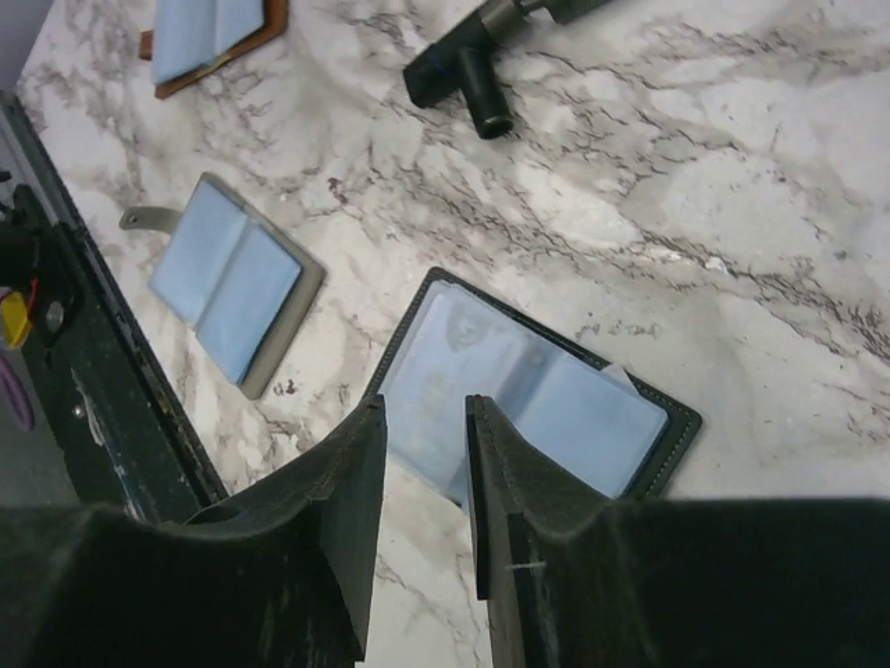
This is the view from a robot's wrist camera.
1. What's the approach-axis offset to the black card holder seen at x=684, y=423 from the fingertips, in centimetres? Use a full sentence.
For the fingertips to be even with the black card holder seen at x=684, y=423, the arm must advance 4 centimetres.
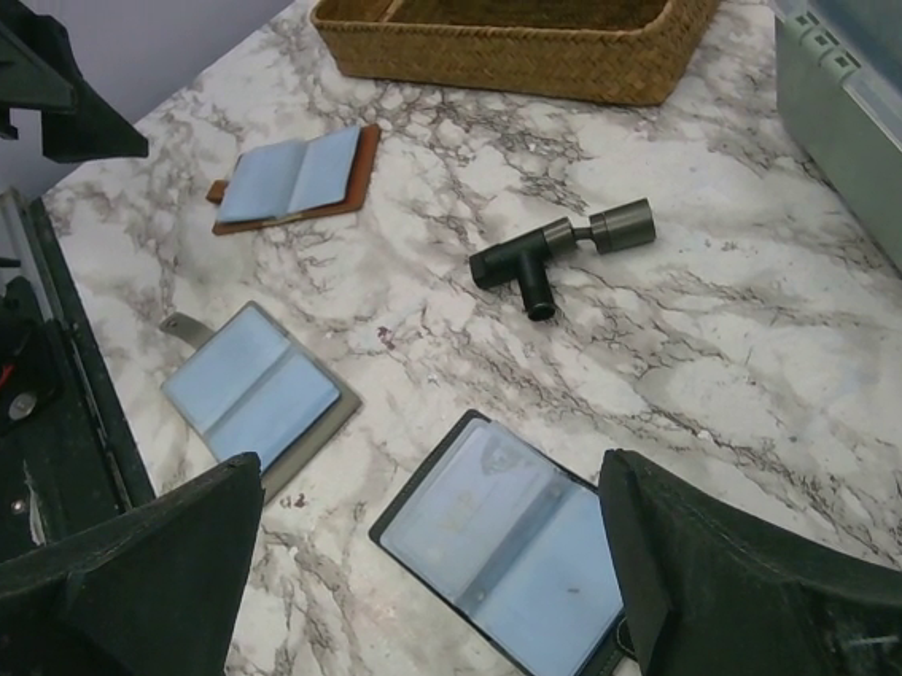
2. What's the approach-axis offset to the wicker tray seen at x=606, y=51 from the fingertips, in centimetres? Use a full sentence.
For the fingertips to be even with the wicker tray seen at x=606, y=51, the arm must advance 40 centimetres.
